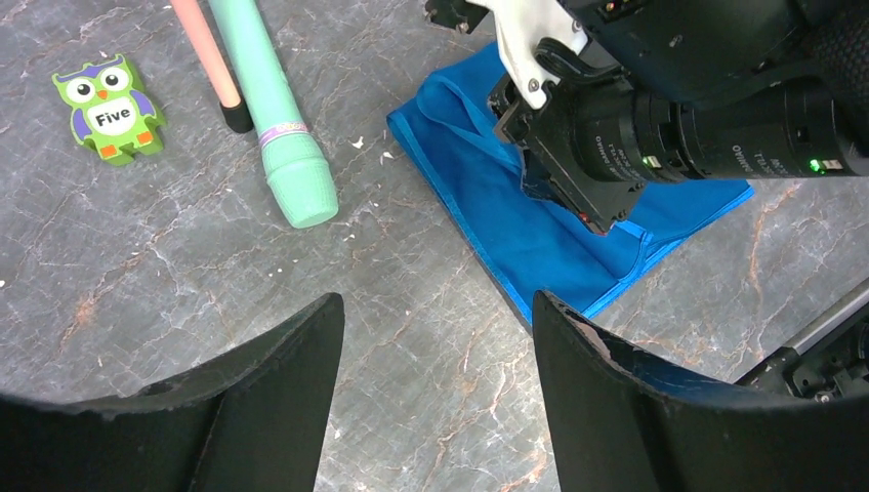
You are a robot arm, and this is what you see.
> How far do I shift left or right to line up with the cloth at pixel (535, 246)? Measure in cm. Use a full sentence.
Laterally, the cloth lies away from the gripper tips by 8.3 cm right.
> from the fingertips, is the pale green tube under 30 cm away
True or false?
True.
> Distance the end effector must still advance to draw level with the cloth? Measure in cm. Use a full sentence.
In the pointing direction, the distance still to close between the jaws and the cloth is 15.9 cm.
